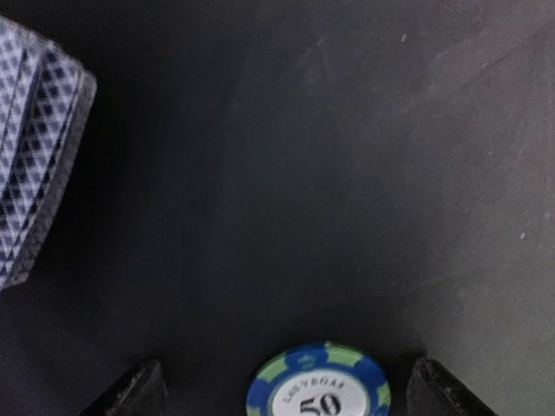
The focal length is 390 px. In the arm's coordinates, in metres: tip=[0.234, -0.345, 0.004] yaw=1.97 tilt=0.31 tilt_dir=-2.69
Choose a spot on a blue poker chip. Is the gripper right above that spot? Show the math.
Blue poker chip: at (318, 400)
Spot straight below the gripper: (287, 382)
Gap right in the image: about 0.008 m
Gap up in the image: about -0.006 m
Image right, in the arm's axes = (cos(yaw), sin(yaw)) = (cos(1.97), sin(1.97)) = (-0.389, 0.921)
Image up, in the arm's axes = (-sin(yaw), cos(yaw)) = (-0.921, -0.389)
Move = gap right * image right + gap up * image up = 0.008 * (-0.389, 0.921) + (-0.006) * (-0.921, -0.389) = (0.002, 0.010) m
Goal = tip + move = (0.234, -0.345) + (0.002, 0.010) = (0.236, -0.335) m
Distance to move = sqrt(0.002^2 + 0.010^2) = 0.010 m
Lined up (within 0.02 m)? 0.010 < 0.02, so yes
